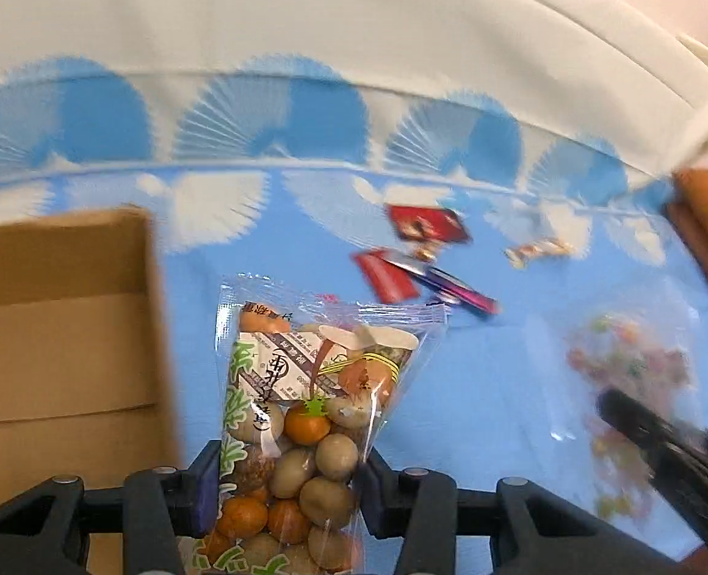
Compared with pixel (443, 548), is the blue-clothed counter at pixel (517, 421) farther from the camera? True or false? true
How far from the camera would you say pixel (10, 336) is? roughly 34.4 cm
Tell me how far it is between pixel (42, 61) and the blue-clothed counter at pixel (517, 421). roughly 70.4 cm
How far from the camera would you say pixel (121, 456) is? roughly 31.2 cm
